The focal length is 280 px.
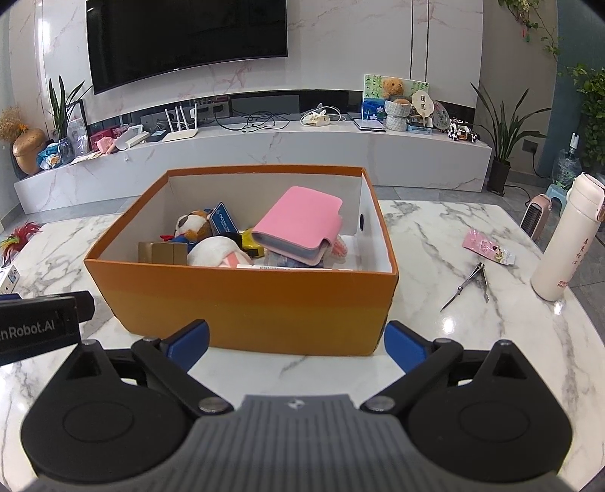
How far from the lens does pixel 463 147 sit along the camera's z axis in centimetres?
127.5

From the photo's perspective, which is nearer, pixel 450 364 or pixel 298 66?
pixel 450 364

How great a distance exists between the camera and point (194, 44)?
41.34 inches

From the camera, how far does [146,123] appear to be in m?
1.371

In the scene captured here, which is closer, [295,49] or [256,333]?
[256,333]

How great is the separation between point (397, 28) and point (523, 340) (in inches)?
61.16

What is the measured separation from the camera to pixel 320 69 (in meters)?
1.254

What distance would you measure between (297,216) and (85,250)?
0.408 m

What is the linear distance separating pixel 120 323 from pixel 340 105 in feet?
5.008

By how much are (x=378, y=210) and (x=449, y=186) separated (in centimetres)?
142.8

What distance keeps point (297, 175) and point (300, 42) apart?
126.0 cm

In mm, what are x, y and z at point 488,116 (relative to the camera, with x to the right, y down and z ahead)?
(1189, -882, 1343)

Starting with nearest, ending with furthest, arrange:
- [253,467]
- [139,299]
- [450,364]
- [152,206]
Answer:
[253,467]
[450,364]
[139,299]
[152,206]

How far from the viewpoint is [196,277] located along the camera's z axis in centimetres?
20.8

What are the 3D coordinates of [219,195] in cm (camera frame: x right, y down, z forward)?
(-11.6, -8.6, 38.7)

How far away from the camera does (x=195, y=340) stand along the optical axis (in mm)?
110

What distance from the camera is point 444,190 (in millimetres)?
1425

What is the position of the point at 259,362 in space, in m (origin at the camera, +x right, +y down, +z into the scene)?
(-0.040, 0.104, 0.263)

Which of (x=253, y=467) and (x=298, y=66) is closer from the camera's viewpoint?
(x=253, y=467)

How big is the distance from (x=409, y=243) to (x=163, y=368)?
0.400 meters

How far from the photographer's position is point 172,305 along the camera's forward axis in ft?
0.769

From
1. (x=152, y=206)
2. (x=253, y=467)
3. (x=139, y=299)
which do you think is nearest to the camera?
(x=253, y=467)

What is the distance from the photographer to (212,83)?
127.5 cm
